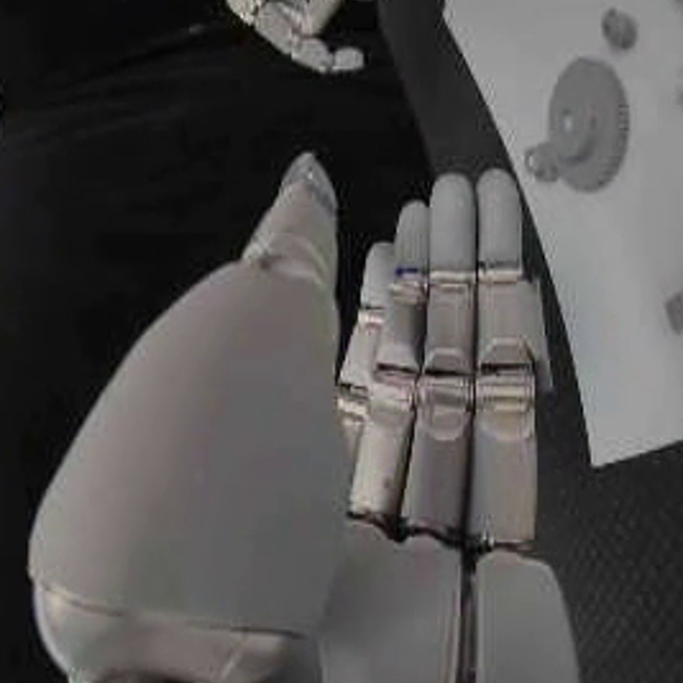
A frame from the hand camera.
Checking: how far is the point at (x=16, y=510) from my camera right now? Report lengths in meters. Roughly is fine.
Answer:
0.56 meters
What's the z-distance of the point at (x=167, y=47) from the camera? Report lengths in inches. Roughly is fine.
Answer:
40 inches
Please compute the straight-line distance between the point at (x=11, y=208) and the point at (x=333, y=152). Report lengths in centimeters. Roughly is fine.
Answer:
116 centimeters
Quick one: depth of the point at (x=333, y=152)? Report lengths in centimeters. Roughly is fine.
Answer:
84 centimeters
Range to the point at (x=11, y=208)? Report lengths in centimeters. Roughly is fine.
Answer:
84 centimeters
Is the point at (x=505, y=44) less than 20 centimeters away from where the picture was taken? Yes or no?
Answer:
no
